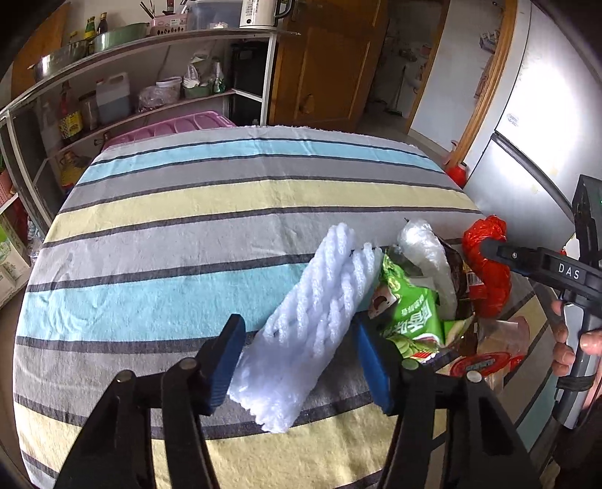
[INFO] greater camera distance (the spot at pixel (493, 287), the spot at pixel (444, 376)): the spot at pixel (493, 287)
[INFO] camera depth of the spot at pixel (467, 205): 278 mm
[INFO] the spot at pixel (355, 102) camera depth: 1269 mm
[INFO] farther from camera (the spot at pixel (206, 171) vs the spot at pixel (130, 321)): the spot at pixel (206, 171)
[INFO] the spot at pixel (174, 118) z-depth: 779 mm
